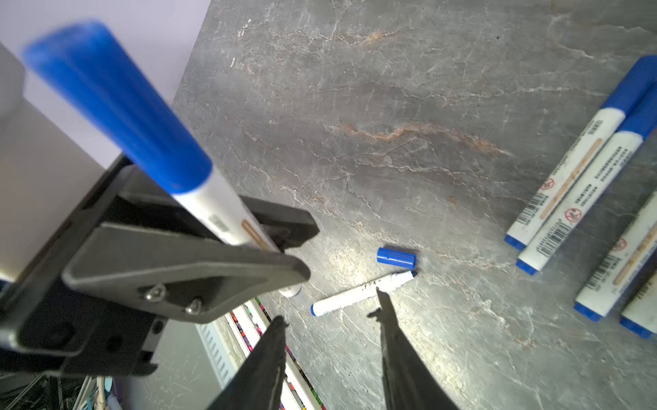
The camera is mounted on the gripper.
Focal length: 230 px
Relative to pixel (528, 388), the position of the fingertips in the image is higher.
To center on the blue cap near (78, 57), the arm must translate left.
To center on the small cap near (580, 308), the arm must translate right.
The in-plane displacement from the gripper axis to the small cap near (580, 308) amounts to 16.3 cm right and 4.0 cm down.
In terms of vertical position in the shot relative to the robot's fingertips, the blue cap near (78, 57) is further up.
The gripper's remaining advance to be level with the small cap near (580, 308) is 4.0 cm.
